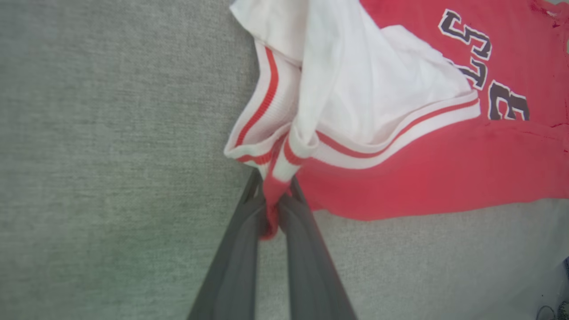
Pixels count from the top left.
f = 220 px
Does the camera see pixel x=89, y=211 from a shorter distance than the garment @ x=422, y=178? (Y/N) Y.
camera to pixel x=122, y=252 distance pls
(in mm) 92 millimeters.
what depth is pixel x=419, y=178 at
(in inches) 6.0 inches.
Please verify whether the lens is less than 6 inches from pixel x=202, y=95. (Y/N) Y.
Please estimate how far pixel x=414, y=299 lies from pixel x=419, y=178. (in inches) 3.9 inches.
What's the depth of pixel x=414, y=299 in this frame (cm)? 16.5 centimeters.
